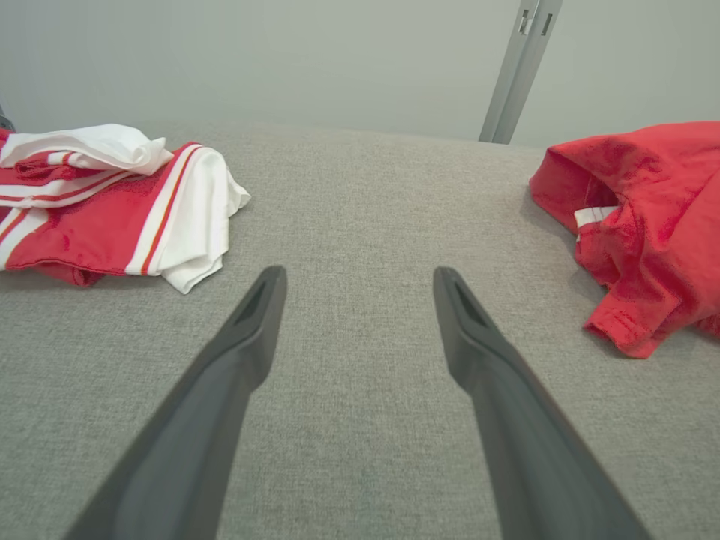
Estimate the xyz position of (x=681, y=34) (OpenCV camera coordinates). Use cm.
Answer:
(60.2, -44.1, 65.6)

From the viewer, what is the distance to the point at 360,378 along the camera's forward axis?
18.7 centimetres

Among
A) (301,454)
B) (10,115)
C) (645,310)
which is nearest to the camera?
(301,454)

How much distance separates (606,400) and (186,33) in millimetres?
762

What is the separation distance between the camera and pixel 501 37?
64.5cm

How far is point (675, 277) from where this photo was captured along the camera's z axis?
19.8 centimetres

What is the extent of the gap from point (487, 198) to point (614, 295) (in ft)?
0.444

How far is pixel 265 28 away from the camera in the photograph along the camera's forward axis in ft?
1.998

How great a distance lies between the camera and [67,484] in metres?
0.140

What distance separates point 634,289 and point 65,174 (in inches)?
13.79

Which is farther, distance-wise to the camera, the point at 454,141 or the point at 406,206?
the point at 454,141

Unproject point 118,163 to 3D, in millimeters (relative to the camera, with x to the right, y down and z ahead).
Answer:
(-157, -69, 227)

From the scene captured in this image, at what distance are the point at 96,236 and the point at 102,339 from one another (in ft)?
0.215

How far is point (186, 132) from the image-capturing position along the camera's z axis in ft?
1.298

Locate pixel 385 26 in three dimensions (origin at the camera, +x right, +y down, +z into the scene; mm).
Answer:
(45, -424, 620)

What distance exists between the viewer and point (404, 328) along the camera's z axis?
0.689 feet

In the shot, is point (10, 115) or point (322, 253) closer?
point (322, 253)

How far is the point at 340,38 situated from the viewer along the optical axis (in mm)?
628

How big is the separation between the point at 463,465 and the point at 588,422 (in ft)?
0.235

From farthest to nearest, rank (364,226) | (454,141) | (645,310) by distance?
(454,141)
(364,226)
(645,310)

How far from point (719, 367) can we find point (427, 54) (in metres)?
0.635

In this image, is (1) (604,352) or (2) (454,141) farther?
(2) (454,141)

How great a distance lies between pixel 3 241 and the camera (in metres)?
0.188
